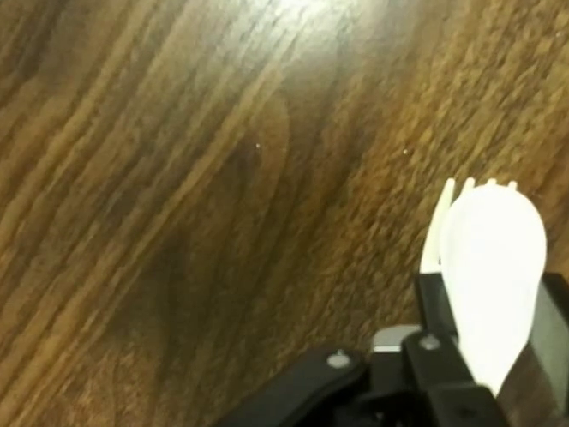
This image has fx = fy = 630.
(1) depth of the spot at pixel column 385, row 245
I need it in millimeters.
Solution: 198 millimeters
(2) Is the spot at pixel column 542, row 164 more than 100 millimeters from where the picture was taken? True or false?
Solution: true
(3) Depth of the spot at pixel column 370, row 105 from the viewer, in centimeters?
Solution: 18.8 centimeters
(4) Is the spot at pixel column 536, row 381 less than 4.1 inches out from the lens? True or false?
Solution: false
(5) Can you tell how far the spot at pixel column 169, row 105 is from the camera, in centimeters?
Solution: 19.2 centimeters
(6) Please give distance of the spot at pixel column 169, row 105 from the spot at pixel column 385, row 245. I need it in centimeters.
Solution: 7.7 centimeters
